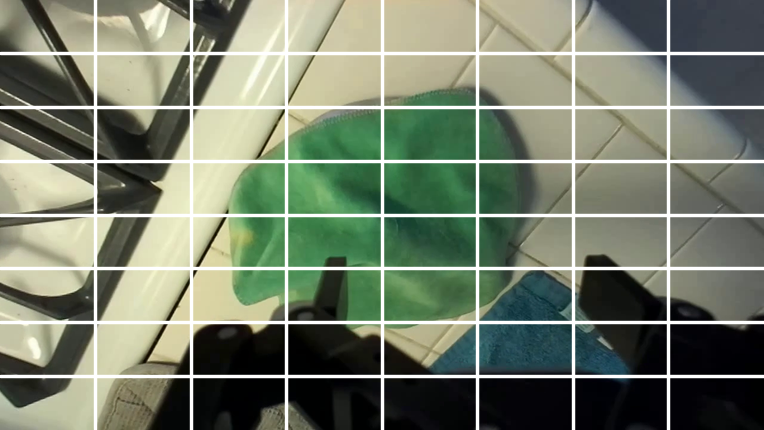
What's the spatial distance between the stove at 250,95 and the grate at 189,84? ~3.6 centimeters
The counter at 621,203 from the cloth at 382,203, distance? ~18.2 centimeters
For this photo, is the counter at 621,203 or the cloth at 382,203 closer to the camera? the cloth
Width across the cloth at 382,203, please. ~20.8 centimeters
